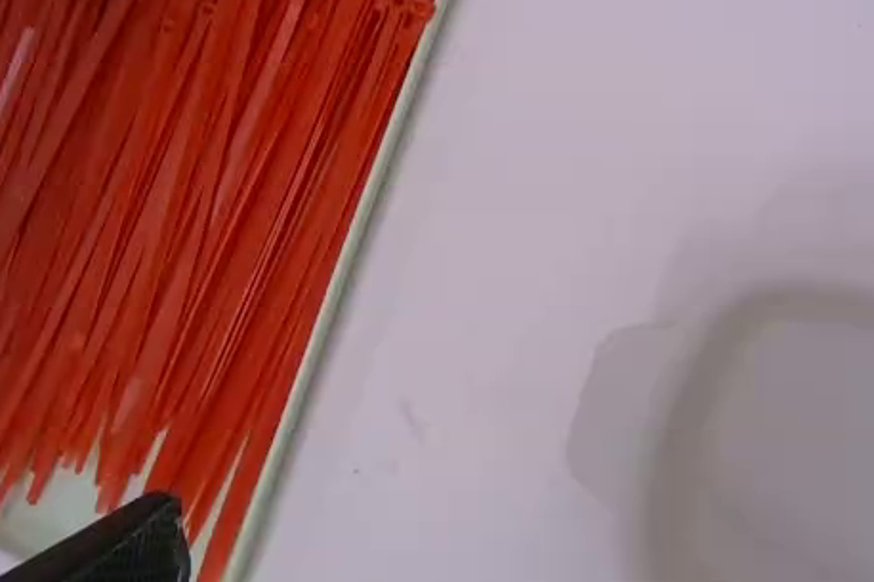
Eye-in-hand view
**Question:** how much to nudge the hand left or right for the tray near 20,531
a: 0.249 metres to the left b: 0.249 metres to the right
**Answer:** a

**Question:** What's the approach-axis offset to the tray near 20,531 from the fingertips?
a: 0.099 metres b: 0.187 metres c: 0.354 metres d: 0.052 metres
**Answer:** b

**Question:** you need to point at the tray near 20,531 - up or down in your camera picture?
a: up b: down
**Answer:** b

